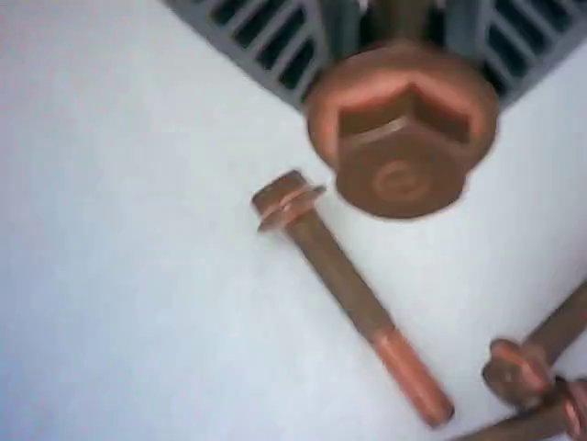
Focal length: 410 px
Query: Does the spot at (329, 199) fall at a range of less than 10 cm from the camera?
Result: no
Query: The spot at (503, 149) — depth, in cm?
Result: 22.1 cm
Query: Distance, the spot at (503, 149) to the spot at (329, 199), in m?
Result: 0.096 m
